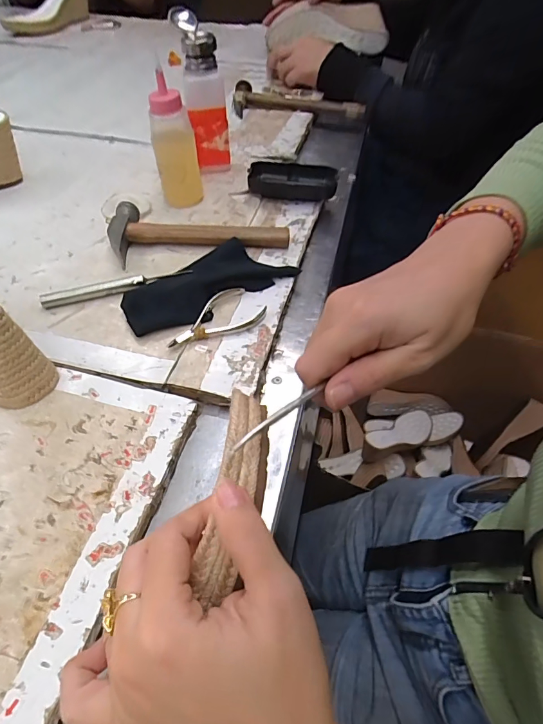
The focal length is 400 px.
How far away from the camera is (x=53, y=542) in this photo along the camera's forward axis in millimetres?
234

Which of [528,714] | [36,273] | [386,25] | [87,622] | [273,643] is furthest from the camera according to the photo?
[386,25]

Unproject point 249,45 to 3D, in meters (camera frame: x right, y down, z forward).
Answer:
(-0.061, -0.762, 1.083)

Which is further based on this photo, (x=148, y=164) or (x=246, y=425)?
(x=148, y=164)

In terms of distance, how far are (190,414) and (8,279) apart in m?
0.27

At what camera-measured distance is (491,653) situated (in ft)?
0.86

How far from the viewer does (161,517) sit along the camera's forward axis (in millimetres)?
268

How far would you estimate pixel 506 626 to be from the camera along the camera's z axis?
0.26m

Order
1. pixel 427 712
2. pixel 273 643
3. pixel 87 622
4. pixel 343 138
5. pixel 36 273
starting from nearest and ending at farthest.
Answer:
pixel 273 643, pixel 87 622, pixel 427 712, pixel 36 273, pixel 343 138

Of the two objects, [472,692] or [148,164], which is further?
[148,164]

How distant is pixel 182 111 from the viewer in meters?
0.47

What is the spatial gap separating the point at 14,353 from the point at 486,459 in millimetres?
1106

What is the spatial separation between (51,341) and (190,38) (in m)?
0.40

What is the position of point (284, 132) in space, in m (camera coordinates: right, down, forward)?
(0.015, -0.350, 0.677)

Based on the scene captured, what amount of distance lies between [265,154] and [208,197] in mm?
156

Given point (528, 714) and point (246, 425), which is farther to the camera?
point (528, 714)

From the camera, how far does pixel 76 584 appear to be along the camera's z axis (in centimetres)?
21.8

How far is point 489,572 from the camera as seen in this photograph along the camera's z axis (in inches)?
11.19

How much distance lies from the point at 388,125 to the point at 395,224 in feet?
0.57

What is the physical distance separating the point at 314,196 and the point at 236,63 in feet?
1.98

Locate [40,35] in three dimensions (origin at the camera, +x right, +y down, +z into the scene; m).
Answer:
(-0.551, -0.753, 1.007)

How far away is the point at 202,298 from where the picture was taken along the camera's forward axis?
39.4cm

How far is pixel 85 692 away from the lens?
5.70 inches
